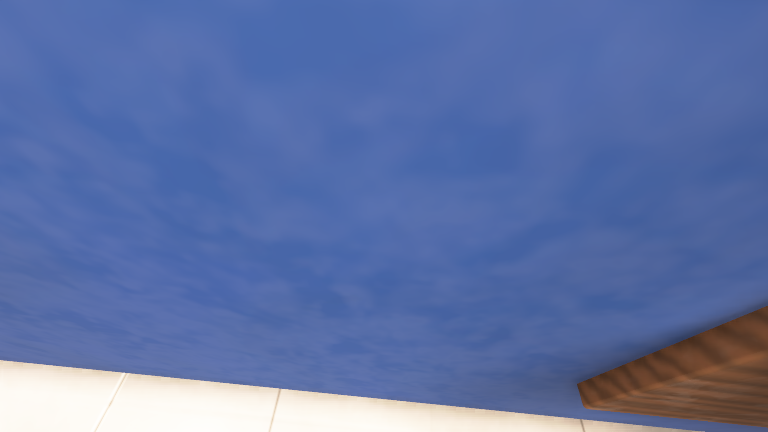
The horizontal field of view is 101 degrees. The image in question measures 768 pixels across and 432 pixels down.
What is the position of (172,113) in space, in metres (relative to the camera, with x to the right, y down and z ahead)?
(-0.097, -0.047, 0.146)

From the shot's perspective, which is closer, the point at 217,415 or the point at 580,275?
the point at 580,275

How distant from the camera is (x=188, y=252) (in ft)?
0.795

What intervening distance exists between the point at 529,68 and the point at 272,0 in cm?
9.4

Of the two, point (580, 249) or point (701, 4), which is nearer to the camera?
point (701, 4)

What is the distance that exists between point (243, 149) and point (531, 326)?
288 millimetres

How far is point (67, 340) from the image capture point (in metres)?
0.463

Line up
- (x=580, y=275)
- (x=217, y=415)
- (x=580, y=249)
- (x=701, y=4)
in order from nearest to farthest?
(x=701, y=4)
(x=580, y=249)
(x=580, y=275)
(x=217, y=415)

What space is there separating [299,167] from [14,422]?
81.9 centimetres

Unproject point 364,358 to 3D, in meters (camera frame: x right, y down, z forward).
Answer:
(-0.026, 0.188, 0.421)

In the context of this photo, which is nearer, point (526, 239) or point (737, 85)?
point (737, 85)

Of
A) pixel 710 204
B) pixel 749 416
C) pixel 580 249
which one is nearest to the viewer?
pixel 710 204

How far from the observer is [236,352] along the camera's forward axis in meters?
0.445

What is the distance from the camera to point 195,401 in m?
0.602

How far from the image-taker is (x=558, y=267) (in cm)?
22.0

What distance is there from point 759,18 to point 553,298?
0.201 m

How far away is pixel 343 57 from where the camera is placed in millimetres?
121

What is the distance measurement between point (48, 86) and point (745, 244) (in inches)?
14.57

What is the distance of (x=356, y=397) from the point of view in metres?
0.629

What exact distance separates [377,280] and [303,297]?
0.261 feet

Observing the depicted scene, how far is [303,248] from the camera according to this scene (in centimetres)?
22.6

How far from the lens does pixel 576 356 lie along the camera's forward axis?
35.5 cm

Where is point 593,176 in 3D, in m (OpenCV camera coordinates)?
(0.103, -0.019, 0.156)
